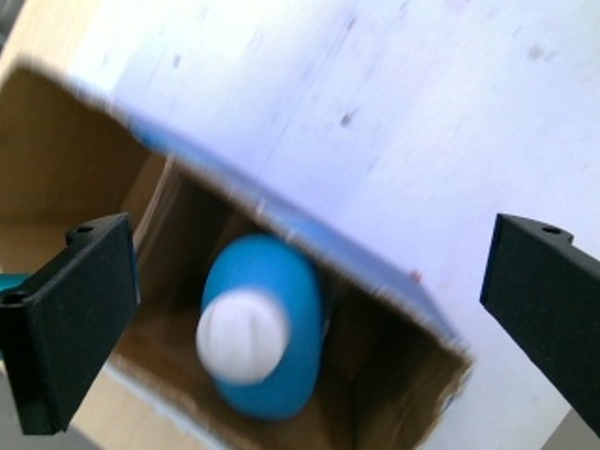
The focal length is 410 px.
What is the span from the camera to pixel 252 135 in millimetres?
340

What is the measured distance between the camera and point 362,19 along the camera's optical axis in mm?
326

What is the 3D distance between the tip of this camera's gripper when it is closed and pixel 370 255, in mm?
192

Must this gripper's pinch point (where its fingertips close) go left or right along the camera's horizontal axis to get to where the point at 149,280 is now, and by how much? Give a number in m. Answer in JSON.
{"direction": "left", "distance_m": 0.089}

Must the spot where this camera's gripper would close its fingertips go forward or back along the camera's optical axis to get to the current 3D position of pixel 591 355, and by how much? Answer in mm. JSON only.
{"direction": "back", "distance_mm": 38}

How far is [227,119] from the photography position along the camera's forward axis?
1.123ft

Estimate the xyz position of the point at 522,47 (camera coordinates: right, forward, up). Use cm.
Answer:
(16.4, 31.1, 13.1)

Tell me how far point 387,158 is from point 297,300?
197mm

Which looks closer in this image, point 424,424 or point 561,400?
point 424,424

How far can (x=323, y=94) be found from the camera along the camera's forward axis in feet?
1.087

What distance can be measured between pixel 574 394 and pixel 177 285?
25.5 centimetres

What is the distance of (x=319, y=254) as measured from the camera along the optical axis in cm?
16.9

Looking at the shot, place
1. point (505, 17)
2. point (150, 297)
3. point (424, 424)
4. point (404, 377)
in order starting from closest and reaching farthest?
point (424, 424) → point (404, 377) → point (150, 297) → point (505, 17)

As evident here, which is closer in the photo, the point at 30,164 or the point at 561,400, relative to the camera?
the point at 30,164

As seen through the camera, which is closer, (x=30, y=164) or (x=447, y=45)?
(x=30, y=164)

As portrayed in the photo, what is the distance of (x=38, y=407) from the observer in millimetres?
64

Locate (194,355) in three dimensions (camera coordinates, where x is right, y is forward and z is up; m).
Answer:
(-0.059, 0.222, -0.072)

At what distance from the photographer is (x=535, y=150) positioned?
31.2 centimetres

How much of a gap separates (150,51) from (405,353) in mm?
318

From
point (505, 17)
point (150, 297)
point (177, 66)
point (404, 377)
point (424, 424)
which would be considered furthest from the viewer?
point (177, 66)

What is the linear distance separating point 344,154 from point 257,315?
21.5cm

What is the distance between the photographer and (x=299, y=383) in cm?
17.2

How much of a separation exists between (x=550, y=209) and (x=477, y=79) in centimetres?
11.1

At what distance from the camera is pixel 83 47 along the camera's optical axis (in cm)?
35.8

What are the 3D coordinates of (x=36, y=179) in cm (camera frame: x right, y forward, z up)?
(-16.6, 24.5, 2.9)

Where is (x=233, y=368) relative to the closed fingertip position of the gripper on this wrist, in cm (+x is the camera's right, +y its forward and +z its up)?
(-2.5, 2.6, -4.2)

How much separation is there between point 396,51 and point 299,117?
9.1 cm
